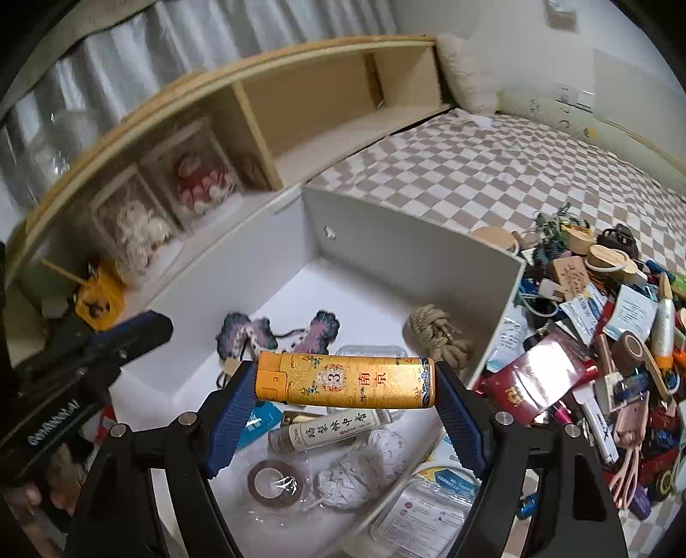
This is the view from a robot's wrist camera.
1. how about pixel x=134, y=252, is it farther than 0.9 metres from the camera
nope
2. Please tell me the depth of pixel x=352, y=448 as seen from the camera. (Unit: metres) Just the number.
0.207
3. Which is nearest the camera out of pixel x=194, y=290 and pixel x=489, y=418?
pixel x=489, y=418
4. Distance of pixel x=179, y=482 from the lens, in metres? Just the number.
0.045
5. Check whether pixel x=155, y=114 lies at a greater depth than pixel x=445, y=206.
nope
